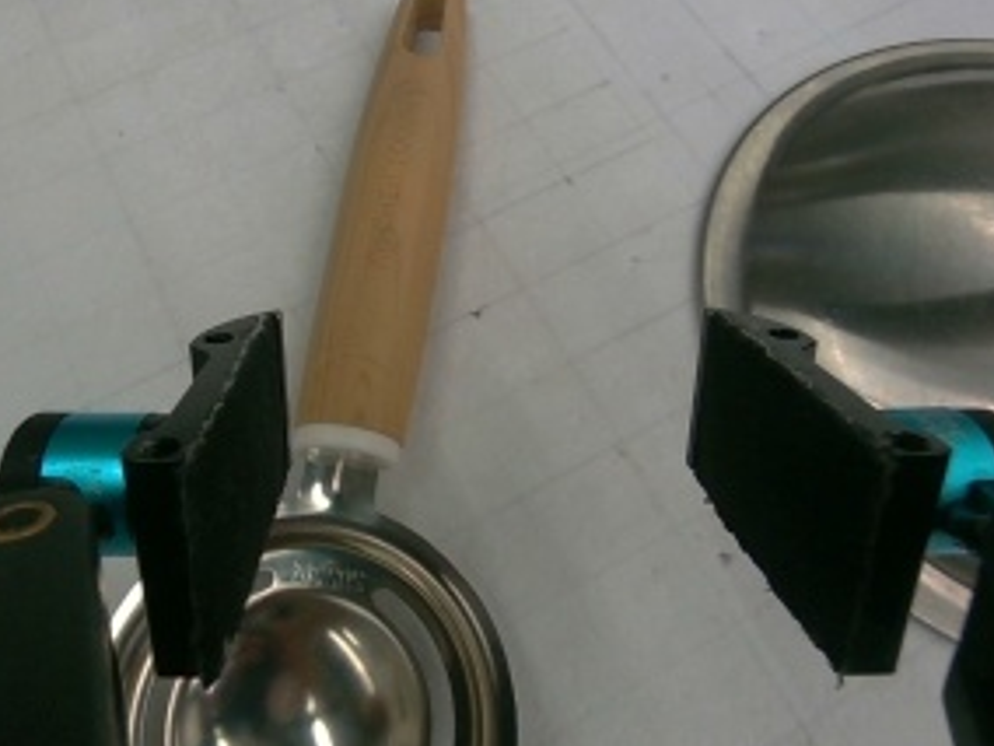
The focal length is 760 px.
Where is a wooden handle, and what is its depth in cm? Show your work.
Pixel: (393, 215)
Endpoints: (345, 198), (445, 218)
Size in the image = √((445 − 345)² + (218 − 198)²) = 102 px
True size ≈ 2.1 cm
Distance from the camera = focal length × true size / size in the image = 760 × 2.1 / 102 = 15.6 cm
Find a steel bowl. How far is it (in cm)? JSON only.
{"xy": [925, 208], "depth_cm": 16.6}
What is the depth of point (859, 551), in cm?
6.6
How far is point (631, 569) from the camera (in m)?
0.14
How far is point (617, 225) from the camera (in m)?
0.17
